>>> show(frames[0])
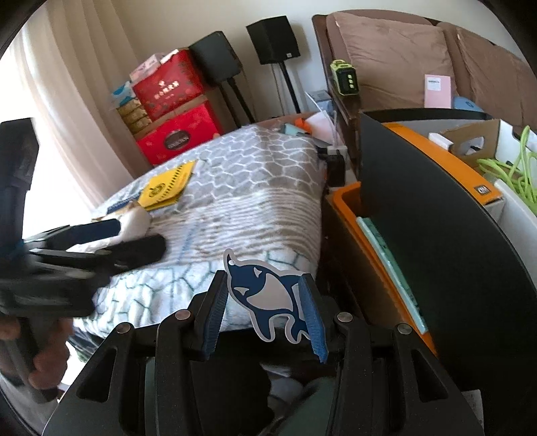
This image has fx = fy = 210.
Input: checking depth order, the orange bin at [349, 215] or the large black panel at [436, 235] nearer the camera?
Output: The large black panel
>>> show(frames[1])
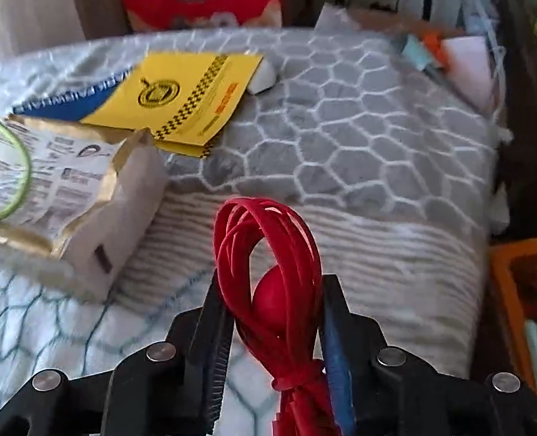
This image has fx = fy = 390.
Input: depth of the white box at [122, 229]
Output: Around 18.8 cm
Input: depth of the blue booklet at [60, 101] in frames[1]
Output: Around 31.8 cm
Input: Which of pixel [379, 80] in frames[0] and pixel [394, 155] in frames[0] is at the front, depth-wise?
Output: Pixel [394, 155] in frames[0]
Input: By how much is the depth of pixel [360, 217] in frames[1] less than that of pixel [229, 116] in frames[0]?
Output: 66.9 cm
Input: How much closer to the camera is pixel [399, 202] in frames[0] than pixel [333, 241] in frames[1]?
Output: 6.1 cm
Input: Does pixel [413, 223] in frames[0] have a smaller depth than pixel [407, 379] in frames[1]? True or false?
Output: False
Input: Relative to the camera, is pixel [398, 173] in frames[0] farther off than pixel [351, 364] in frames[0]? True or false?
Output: True
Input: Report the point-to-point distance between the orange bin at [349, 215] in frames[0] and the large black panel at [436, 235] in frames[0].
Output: Around 13.8 cm
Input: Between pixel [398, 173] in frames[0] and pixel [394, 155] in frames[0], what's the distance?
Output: Around 1.4 cm
